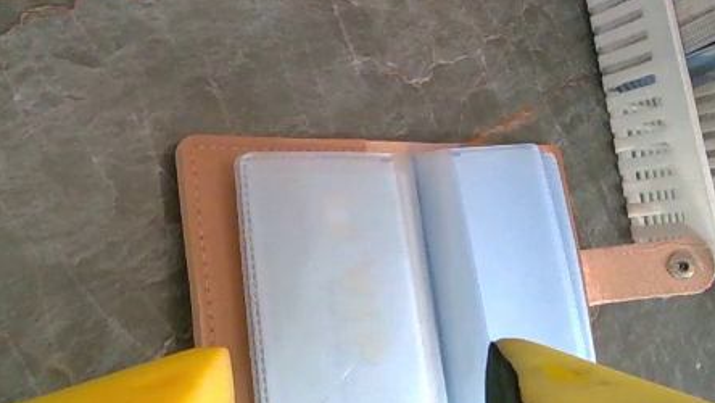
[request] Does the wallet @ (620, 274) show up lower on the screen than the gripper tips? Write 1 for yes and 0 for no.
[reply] 0
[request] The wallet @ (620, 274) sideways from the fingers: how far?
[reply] 10.4 centimeters right
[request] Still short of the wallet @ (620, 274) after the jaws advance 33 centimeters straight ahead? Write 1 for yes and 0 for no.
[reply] 0
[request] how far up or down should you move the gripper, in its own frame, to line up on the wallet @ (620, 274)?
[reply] 8.5 centimeters down
